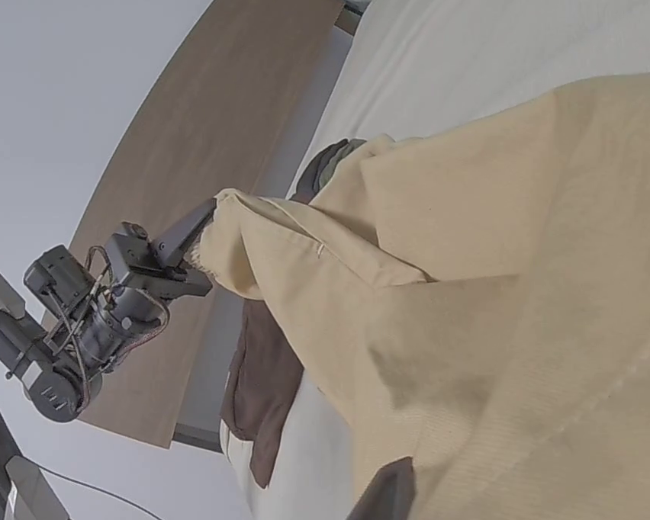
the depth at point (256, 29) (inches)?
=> It's 46.5in away.
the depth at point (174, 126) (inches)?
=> It's 42.0in away.
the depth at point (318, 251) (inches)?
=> It's 10.0in away.
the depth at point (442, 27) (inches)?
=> It's 19.0in away.
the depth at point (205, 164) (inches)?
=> It's 42.2in away.
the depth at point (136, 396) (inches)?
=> It's 36.5in away.
